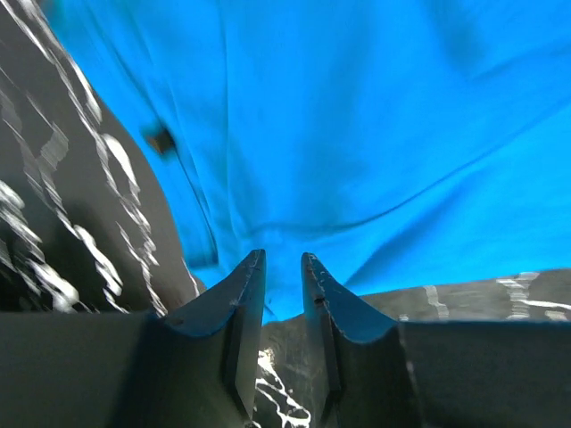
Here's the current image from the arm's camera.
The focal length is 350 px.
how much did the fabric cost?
can't tell from a photo
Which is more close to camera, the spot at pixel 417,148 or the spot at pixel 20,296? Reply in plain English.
I'd say the spot at pixel 417,148.
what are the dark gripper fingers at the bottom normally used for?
gripping and picking things up
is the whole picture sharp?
no, it looks soft and blurry in places, especially toward the edges.
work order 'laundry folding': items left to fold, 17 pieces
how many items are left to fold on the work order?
the work order says 17 pieces are left to fold.
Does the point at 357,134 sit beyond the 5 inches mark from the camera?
Yes.
